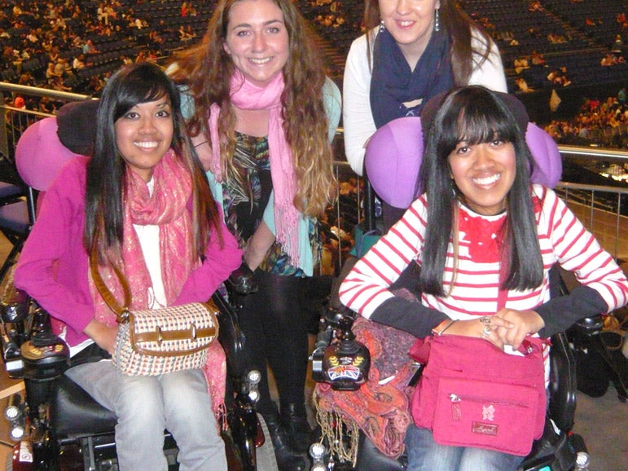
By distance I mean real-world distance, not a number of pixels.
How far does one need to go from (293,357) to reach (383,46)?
1.09 meters

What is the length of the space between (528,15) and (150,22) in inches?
456

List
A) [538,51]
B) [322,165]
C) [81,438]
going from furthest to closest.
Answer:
[538,51], [322,165], [81,438]

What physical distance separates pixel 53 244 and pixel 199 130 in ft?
2.04

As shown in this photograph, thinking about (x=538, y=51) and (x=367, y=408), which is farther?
(x=538, y=51)

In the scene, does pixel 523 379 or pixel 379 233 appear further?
pixel 379 233

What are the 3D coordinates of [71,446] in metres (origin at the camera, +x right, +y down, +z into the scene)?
(-0.71, 0.62, 2.41)

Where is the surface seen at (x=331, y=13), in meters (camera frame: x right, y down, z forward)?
(0.50, -6.23, 23.25)

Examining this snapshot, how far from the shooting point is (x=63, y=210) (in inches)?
88.8

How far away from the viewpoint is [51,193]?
2.26 meters

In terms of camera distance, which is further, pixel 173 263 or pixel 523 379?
pixel 173 263

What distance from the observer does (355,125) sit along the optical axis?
104 inches

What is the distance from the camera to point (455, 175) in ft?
6.73

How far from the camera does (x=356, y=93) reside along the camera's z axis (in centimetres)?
263

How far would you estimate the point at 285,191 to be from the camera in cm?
266

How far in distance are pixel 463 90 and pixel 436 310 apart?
55 cm

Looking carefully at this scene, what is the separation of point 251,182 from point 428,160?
784 mm

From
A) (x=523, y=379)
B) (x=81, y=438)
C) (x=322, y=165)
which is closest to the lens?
(x=523, y=379)

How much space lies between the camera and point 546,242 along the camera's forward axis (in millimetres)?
2090

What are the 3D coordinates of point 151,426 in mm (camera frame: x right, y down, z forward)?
(-411, 484, 2084)

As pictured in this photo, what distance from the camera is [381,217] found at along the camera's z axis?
259cm

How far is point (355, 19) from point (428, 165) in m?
22.1

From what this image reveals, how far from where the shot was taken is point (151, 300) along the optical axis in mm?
2376
